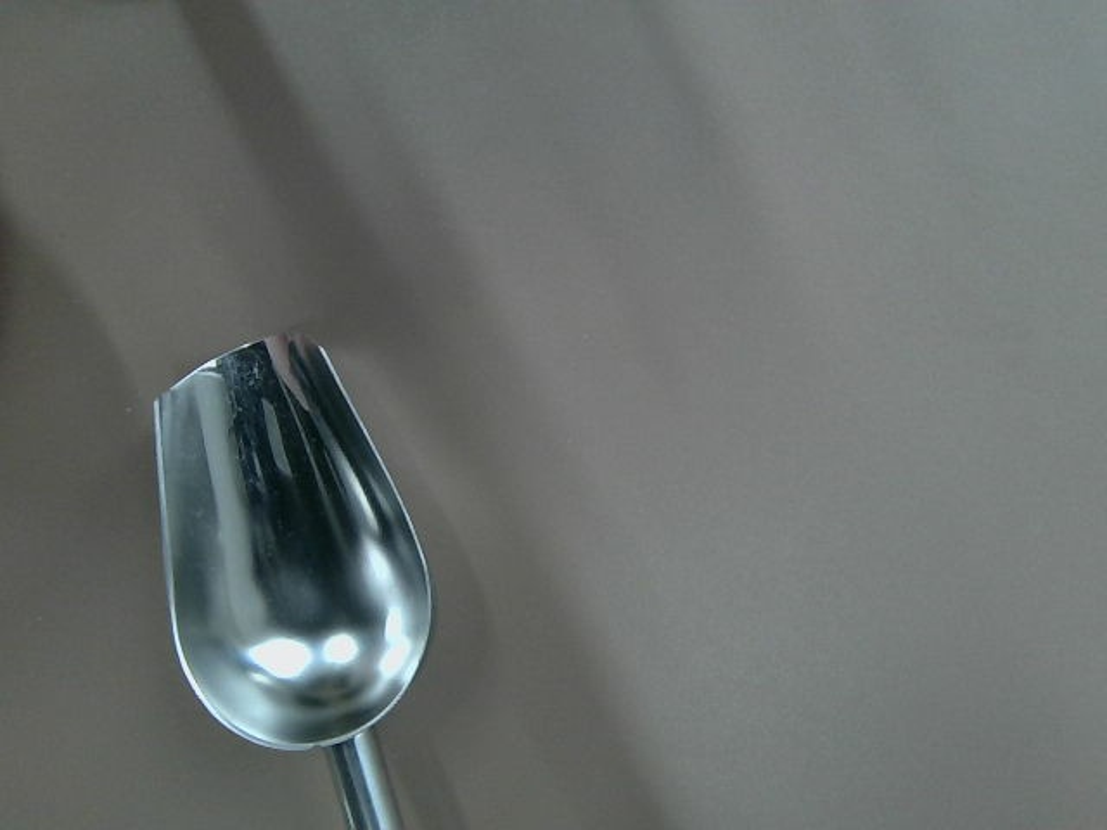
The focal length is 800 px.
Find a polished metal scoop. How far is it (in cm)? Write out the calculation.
Position in the image: (293, 554)
Endpoints: (268, 340), (319, 748)
Size in pixels = √((319 - 268)² + (748 - 340)²) = 411 px
Physical size ≈ 14.6 cm
Distance = focal length · physical size / size in pixels = 800 · 14.6 / 411 = 28.4 cm
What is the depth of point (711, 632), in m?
0.307
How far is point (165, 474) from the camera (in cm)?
29.1
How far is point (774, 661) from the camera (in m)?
0.306
